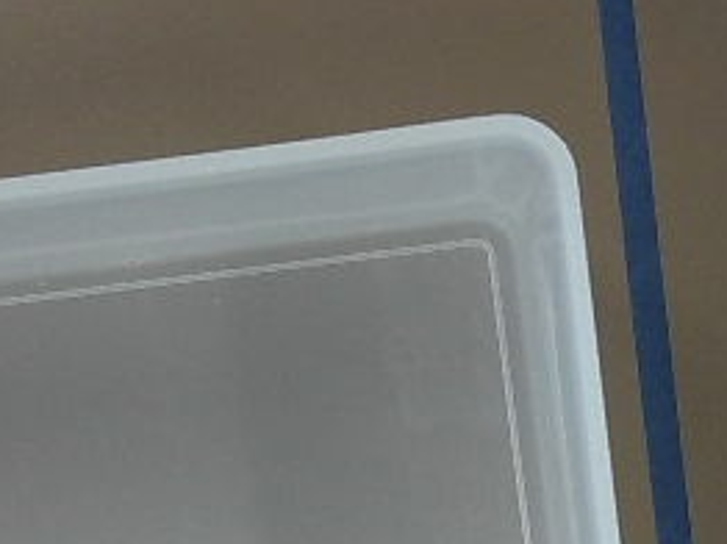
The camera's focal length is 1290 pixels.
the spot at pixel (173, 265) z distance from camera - 14.7 inches
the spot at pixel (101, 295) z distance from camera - 14.8 inches
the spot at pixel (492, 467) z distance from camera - 14.3 inches
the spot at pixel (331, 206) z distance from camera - 13.5 inches
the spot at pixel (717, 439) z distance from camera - 14.2 inches
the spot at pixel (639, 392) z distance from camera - 14.3 inches
